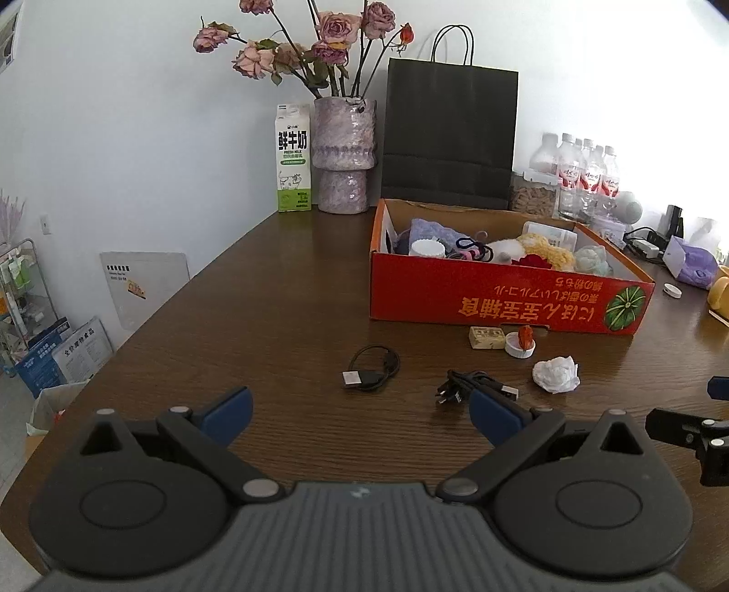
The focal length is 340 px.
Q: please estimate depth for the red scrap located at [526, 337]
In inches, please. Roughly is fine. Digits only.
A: 11
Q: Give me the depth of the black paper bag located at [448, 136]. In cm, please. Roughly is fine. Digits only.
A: 57
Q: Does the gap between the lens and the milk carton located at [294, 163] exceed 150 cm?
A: no
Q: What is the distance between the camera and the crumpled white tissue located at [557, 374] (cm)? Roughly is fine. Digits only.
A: 24
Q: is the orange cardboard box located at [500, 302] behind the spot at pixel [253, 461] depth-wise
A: yes
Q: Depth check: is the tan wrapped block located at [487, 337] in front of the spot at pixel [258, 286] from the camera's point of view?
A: yes
